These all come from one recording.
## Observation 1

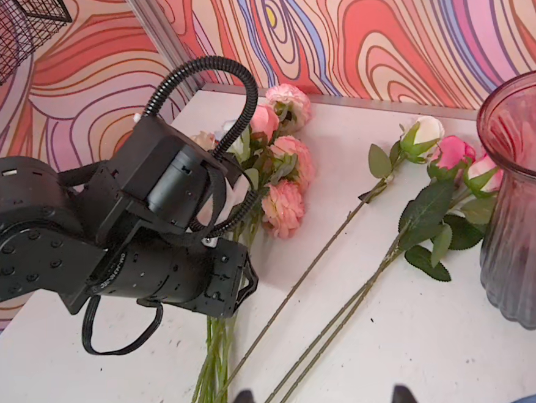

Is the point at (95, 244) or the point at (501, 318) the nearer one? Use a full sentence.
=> Between the point at (95, 244) and the point at (501, 318), the one closer to the camera is the point at (95, 244).
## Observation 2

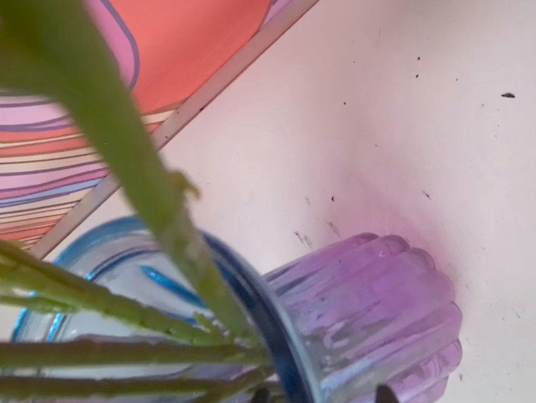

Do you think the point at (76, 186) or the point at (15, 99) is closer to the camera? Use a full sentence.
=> Of the point at (76, 186) and the point at (15, 99), nearest the camera position is the point at (15, 99).
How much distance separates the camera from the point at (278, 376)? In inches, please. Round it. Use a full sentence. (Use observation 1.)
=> The point at (278, 376) lies at roughly 18 inches from the camera.
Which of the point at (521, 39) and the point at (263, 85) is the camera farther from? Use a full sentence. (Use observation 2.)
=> When the point at (521, 39) and the point at (263, 85) are compared by camera distance, the farther is the point at (263, 85).
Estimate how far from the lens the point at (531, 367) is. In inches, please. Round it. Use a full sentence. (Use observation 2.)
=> The point at (531, 367) is at a depth of 9 inches.
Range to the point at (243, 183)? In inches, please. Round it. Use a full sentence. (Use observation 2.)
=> In camera coordinates, the point at (243, 183) has a depth of 14 inches.
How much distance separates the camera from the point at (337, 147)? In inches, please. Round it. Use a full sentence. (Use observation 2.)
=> Along the camera's viewing axis, the point at (337, 147) is 13 inches out.
